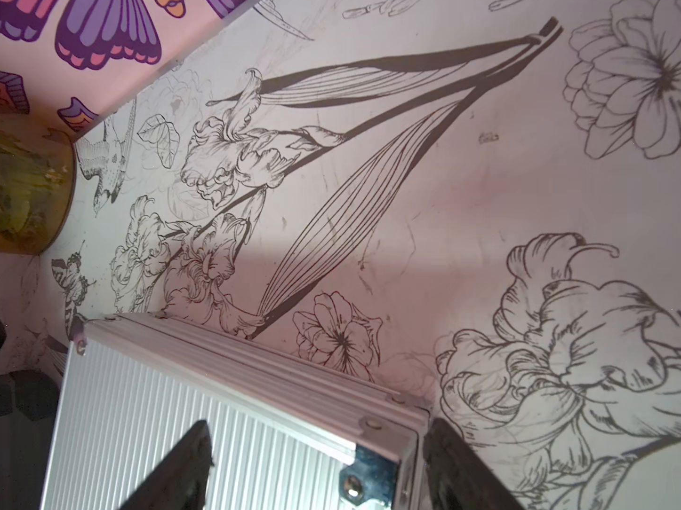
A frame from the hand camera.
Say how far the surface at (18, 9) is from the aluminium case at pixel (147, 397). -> 32cm.
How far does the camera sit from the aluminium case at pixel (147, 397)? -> 16cm.
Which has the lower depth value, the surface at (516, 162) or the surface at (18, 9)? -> The surface at (516, 162).
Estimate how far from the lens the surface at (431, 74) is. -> 18cm.
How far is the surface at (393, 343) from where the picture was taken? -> 17cm.
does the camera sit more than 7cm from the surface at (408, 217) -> Yep.
